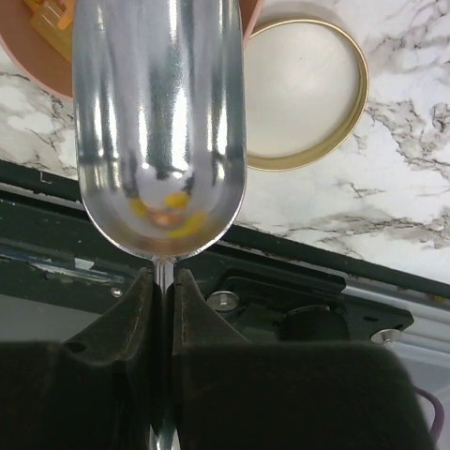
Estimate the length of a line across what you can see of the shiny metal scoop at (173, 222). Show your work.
Physical size ≈ 4.6 cm
Endpoints: (96, 225), (232, 220)
Apparent size = √((232 − 96)² + (225 − 220)²) = 136 px
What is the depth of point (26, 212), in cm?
27.8
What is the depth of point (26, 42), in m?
0.158
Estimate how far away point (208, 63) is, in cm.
11.5
